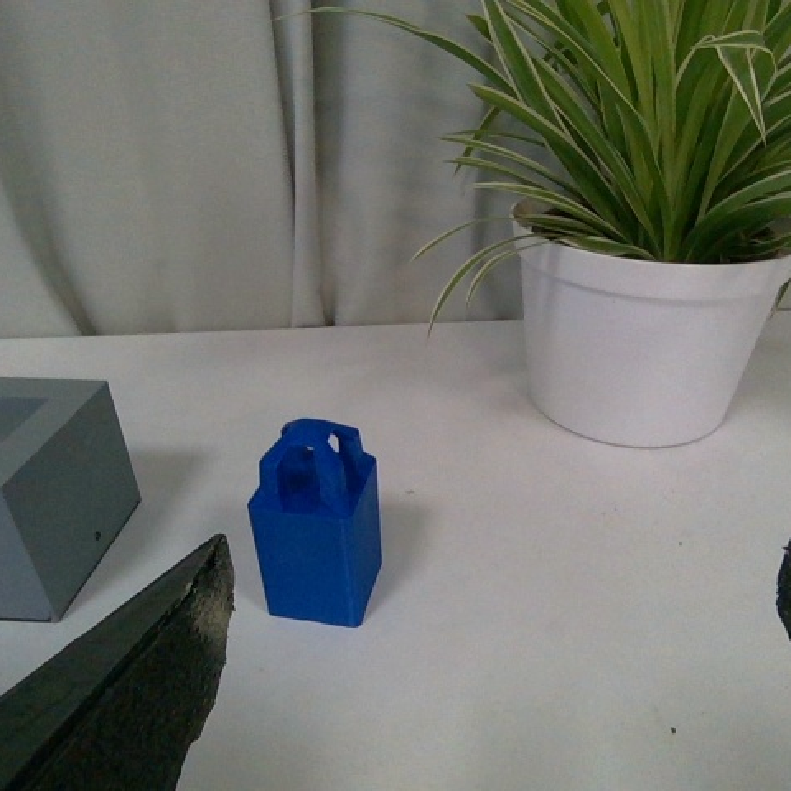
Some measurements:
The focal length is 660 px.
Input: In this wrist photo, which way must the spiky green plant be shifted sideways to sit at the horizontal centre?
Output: left
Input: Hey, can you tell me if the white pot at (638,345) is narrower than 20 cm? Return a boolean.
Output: True
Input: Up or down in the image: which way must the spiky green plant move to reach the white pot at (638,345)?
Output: down
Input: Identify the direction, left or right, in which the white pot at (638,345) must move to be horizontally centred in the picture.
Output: left
